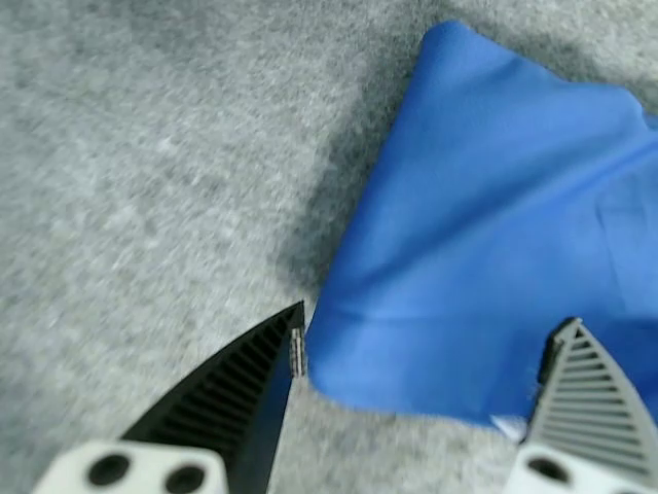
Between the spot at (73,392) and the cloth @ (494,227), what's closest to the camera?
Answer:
The cloth @ (494,227)
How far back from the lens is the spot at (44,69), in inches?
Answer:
6.6 inches
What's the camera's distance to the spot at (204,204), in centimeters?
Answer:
18.6 centimeters
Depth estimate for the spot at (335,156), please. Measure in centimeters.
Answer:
18.3 centimeters
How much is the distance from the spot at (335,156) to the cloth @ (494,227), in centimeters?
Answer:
6.6 centimeters
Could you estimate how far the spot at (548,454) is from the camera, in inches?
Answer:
2.9 inches
